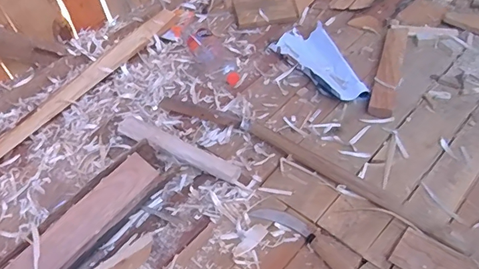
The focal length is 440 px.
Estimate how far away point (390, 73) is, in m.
0.93
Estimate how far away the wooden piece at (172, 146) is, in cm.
80.8
